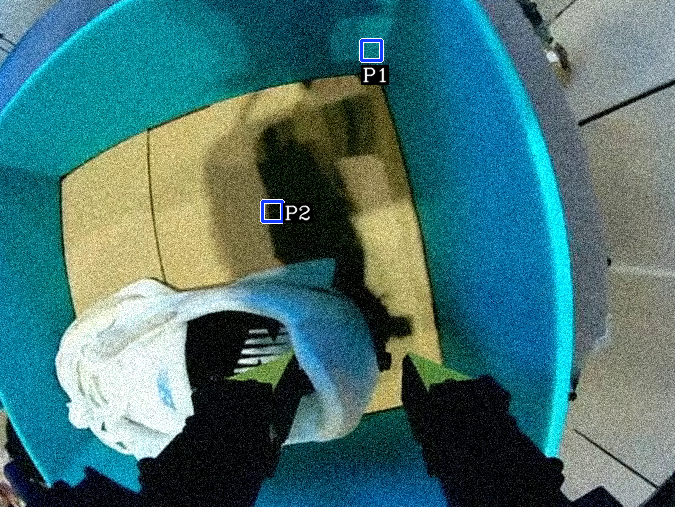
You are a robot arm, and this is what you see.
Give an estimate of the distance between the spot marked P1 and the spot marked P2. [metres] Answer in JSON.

{"result_m": 0.146}

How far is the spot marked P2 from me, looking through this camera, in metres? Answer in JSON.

{"result_m": 0.207}

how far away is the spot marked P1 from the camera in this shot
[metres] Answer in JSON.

{"result_m": 0.174}

